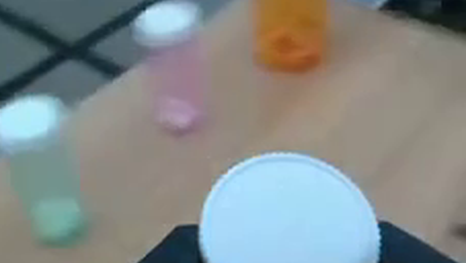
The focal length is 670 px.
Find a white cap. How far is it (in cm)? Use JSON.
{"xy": [286, 229], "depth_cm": 9.6}
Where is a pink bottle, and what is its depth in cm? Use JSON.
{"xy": [167, 23], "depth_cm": 30.8}
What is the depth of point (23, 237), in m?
0.29
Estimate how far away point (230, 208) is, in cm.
9.8
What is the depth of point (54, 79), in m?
2.03
